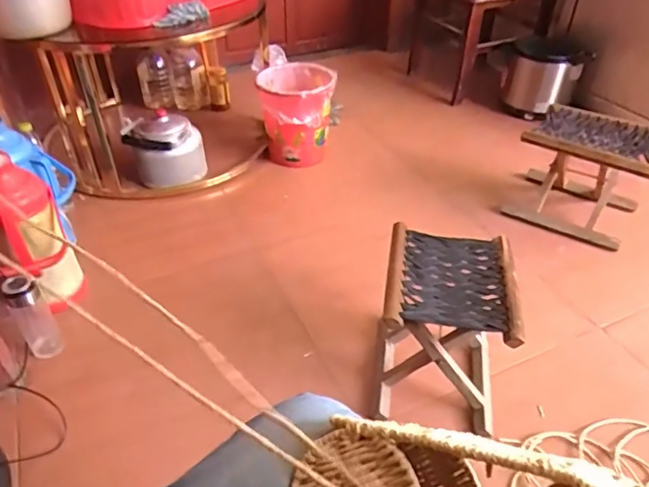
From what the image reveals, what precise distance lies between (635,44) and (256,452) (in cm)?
179.4

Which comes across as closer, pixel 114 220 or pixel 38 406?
pixel 38 406

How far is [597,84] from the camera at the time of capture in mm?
1829

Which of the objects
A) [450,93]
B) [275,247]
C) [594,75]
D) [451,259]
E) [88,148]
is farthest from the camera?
[450,93]

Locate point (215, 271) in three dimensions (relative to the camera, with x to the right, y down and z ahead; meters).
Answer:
(-0.283, 0.073, 1.348)

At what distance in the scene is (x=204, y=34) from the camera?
1.29m

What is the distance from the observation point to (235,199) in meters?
1.53

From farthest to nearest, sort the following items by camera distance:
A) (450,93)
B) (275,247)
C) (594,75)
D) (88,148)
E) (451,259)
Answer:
(450,93), (594,75), (88,148), (275,247), (451,259)

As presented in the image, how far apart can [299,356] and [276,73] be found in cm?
93.9

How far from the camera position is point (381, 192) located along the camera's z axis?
154.0cm

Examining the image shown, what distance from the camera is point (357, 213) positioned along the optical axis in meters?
1.47

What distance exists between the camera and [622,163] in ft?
4.07

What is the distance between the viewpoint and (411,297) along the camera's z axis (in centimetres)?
88.6

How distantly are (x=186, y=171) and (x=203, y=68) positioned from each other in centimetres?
48.3

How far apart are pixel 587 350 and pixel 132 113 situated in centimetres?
160.0

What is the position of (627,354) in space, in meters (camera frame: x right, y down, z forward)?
(0.633, 0.232, 1.086)

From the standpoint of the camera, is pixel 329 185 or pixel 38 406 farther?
pixel 329 185

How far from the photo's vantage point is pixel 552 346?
1.09 m

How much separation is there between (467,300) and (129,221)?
997mm

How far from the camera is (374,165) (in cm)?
164.5

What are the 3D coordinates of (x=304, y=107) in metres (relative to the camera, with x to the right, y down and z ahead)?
(-0.056, -0.390, 1.506)

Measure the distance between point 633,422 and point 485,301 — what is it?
384 millimetres
